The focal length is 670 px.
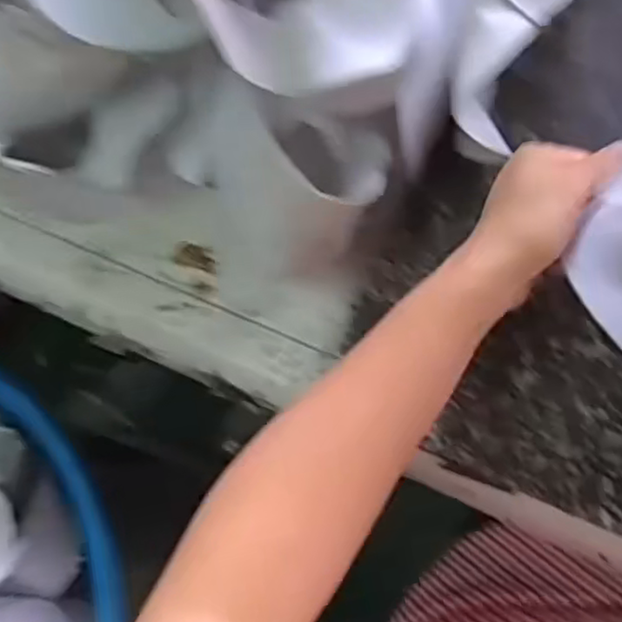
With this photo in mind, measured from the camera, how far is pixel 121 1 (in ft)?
1.227

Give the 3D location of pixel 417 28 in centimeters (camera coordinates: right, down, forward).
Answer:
(5.7, -14.3, 33.6)

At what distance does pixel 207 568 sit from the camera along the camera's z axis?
0.887 ft

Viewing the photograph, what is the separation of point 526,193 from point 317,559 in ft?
0.624

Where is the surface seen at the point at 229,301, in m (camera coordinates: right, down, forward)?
(-0.046, -0.006, 0.455)

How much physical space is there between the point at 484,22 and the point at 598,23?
0.121m

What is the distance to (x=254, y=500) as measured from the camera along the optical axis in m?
0.280

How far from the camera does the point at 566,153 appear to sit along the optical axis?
12.77 inches

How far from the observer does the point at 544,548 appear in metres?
0.421

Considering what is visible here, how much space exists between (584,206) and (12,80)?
0.345 m

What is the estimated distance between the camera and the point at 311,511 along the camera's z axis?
284 millimetres

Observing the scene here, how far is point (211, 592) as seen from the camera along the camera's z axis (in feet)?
0.873

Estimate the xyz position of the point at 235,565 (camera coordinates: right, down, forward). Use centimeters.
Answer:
(-2.6, 9.9, 27.0)

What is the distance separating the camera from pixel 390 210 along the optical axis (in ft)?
1.340

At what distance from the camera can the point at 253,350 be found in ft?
1.449

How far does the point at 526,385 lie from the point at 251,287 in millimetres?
189

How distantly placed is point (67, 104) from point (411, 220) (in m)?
0.230
